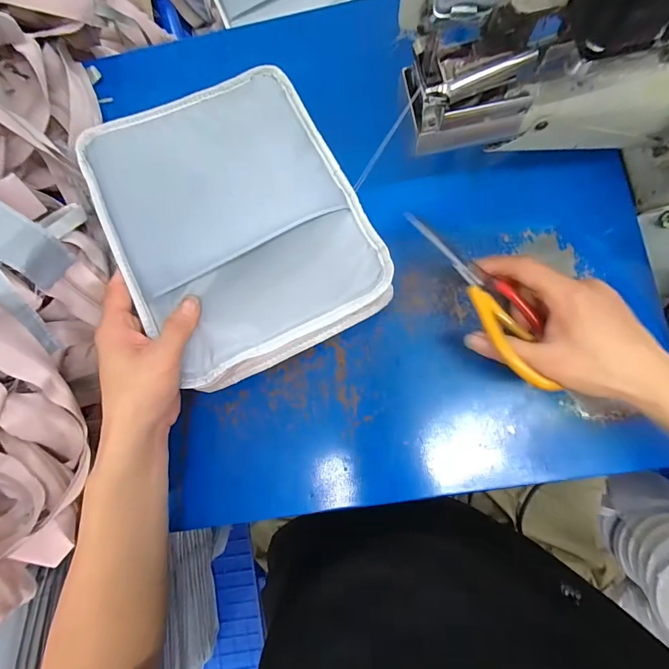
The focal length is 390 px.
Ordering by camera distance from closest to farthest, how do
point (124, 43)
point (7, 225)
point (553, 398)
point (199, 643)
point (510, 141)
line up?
1. point (7, 225)
2. point (510, 141)
3. point (553, 398)
4. point (124, 43)
5. point (199, 643)

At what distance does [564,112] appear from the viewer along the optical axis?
300 millimetres

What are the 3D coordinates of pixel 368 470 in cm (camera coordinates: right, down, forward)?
(3.4, 13.4, 38.7)

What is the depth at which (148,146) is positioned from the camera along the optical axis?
382mm

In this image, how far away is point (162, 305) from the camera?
13.73 inches

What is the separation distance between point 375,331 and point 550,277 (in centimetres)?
16.5

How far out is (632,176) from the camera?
1.308 feet

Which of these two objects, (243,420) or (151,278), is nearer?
(151,278)

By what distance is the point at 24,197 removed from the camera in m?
0.335

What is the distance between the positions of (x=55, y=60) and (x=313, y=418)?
49.8cm

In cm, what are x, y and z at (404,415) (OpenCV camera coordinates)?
(7.0, 8.1, 39.4)

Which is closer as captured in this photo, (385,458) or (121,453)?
(121,453)

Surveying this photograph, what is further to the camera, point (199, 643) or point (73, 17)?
point (199, 643)

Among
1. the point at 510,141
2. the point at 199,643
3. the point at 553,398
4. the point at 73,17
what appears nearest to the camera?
the point at 510,141

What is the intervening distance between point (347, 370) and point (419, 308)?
9.8cm

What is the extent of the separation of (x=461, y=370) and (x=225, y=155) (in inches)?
12.51

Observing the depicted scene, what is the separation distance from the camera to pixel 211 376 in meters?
0.339

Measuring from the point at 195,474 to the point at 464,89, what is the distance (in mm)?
404

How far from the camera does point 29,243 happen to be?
304 mm

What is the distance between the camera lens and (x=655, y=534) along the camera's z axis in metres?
0.816

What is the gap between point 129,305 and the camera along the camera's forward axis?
1.119 ft

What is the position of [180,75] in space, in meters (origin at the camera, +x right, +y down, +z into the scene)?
(-0.207, -0.347, 0.524)

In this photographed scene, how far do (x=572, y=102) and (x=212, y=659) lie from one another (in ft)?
3.291
